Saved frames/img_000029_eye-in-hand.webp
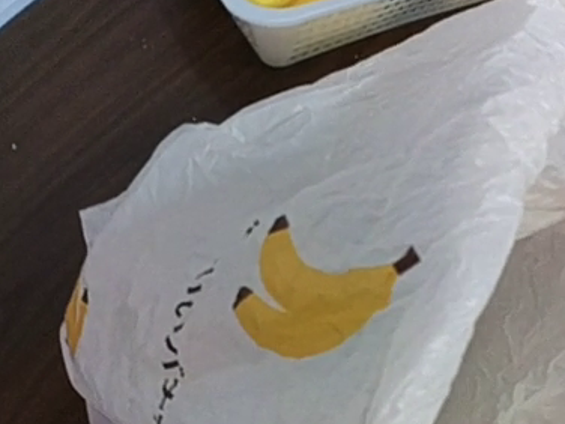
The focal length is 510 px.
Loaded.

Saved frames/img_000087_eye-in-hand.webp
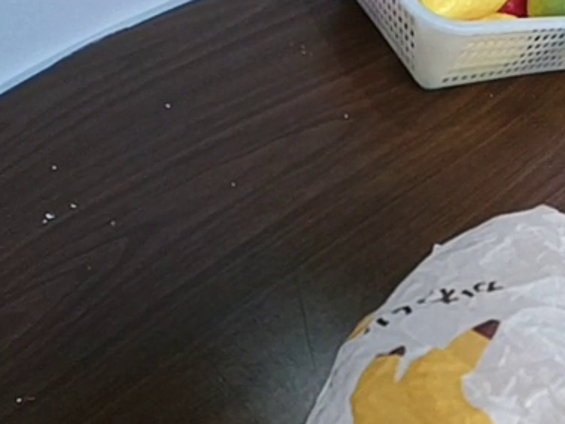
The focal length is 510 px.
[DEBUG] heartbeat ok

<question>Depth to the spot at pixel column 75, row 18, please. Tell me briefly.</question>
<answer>Approximately 47.6 cm.</answer>
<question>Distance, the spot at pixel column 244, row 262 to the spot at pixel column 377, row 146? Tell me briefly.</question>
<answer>About 14.8 cm.</answer>
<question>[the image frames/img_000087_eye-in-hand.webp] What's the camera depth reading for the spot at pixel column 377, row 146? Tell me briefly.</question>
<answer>40.5 cm, roughly.</answer>
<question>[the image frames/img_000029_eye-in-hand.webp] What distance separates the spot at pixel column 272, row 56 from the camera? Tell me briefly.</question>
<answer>The depth is 39.0 cm.</answer>
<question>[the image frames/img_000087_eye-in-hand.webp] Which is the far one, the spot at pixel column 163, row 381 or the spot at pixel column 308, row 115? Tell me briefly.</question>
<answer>The spot at pixel column 308, row 115 is more distant.</answer>
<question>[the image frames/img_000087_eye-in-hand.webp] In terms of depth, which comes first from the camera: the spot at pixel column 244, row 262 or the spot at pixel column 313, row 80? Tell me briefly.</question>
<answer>The spot at pixel column 244, row 262 is in front.</answer>
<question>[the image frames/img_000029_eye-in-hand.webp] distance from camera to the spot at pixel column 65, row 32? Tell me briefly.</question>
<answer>Close to 42.6 cm.</answer>
